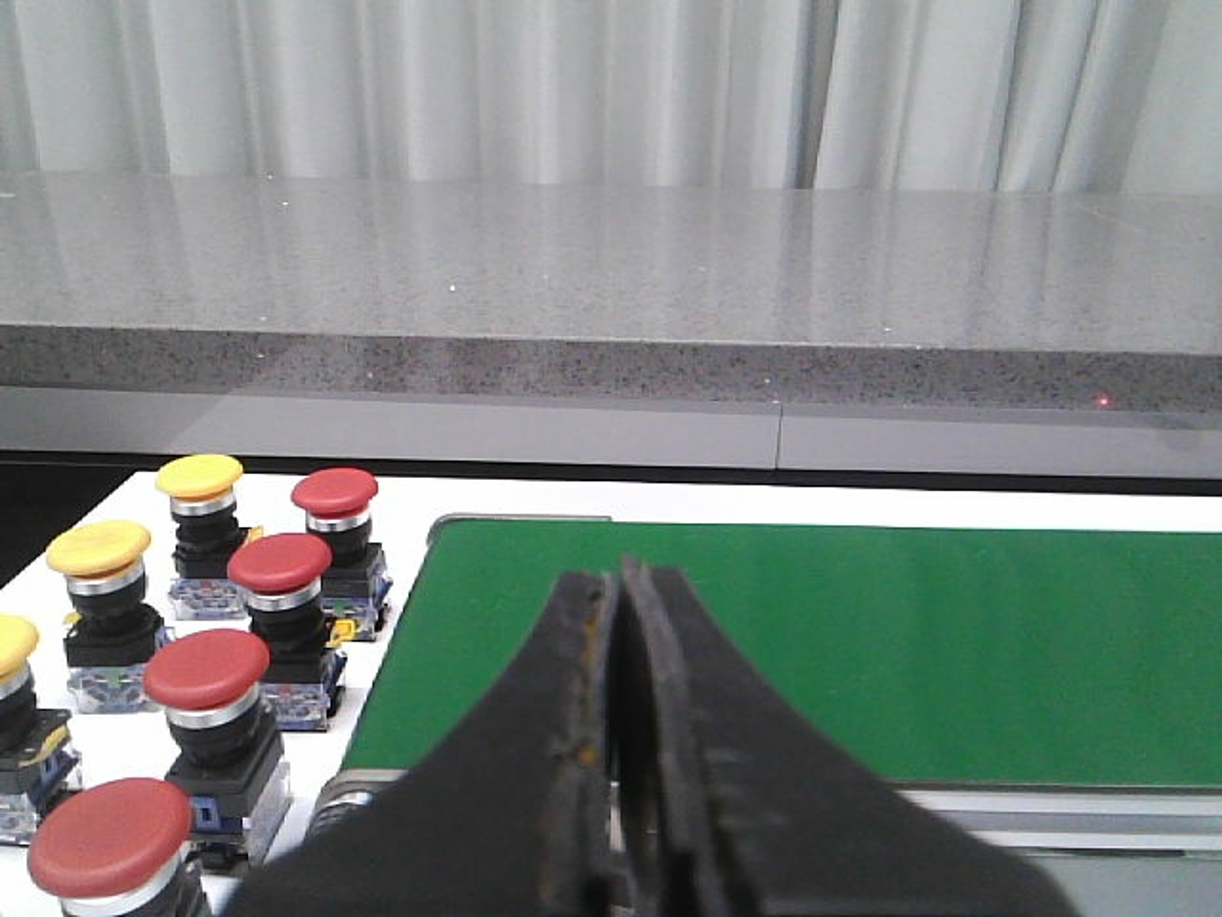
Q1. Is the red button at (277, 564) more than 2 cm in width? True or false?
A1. true

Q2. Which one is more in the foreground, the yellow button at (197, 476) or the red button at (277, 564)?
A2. The nearer one is the red button.

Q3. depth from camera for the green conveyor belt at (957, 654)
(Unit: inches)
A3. The depth is 12.8 in.

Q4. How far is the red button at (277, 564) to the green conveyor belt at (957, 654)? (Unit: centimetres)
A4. I'd say 25.3 cm.

